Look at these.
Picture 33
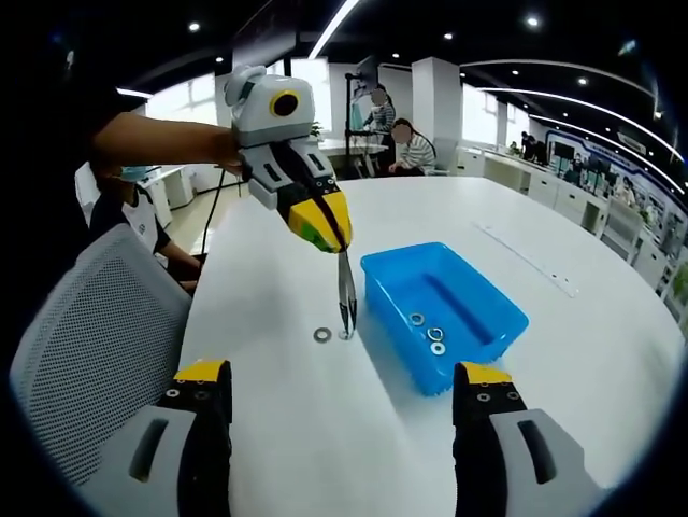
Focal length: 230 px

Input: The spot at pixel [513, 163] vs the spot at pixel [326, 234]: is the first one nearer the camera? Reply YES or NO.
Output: NO
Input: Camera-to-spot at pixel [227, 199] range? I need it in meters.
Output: About 3.11 m
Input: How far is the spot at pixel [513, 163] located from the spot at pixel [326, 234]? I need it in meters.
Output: About 3.39 m
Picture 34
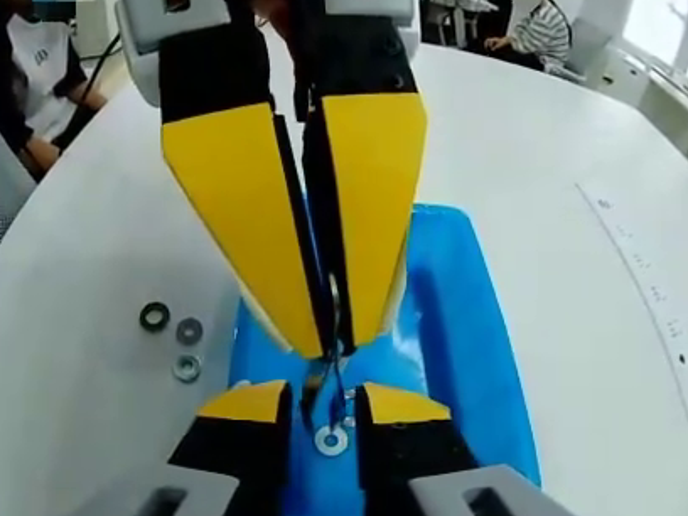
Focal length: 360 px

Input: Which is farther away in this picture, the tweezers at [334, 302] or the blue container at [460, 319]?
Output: The blue container
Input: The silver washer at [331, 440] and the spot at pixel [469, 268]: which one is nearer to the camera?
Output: The silver washer at [331, 440]
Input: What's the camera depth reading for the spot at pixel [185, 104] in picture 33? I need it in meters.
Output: About 2.63 m
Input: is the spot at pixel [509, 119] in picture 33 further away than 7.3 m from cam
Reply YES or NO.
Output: NO
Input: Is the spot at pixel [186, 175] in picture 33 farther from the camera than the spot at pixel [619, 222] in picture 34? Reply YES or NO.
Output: YES
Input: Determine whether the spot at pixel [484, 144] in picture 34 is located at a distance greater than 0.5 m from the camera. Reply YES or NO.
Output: NO
